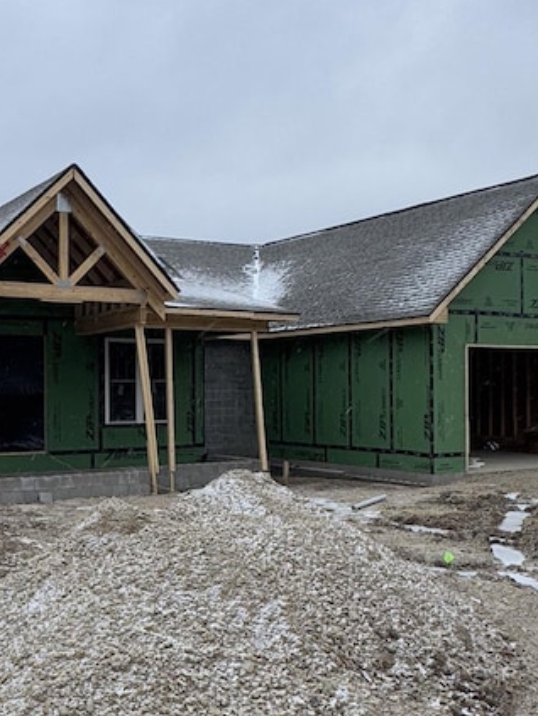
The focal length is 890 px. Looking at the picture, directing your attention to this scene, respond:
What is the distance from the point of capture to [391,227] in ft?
69.6

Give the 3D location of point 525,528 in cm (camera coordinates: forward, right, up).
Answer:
(1126, 311, -210)

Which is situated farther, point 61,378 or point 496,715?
point 61,378

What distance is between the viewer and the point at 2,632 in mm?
5431

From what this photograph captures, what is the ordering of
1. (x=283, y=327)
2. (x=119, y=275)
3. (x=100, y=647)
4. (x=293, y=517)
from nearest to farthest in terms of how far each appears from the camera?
(x=100, y=647) < (x=293, y=517) < (x=119, y=275) < (x=283, y=327)

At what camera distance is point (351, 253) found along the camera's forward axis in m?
20.9

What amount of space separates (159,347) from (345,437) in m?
4.45

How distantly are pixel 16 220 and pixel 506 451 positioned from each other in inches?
589

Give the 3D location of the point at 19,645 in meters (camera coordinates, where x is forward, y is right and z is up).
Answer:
(5.04, -1.46, -1.69)

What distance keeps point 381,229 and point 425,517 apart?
1072 centimetres

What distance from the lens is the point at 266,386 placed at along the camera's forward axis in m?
20.4

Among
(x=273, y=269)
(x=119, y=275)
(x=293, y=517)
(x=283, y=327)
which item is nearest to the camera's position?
(x=293, y=517)

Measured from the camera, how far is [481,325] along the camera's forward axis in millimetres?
17321

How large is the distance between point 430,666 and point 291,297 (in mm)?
15446

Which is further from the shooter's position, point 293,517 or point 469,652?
point 293,517

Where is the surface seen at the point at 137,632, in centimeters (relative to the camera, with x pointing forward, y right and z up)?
(501, -75, -157)

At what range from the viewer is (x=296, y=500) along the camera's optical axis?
948cm

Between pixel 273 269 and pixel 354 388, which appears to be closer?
pixel 354 388

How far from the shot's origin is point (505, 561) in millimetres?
9417

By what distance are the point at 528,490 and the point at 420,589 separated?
929 centimetres

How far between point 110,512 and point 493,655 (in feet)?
11.6

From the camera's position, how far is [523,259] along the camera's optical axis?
18205 mm

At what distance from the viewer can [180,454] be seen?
1646 cm
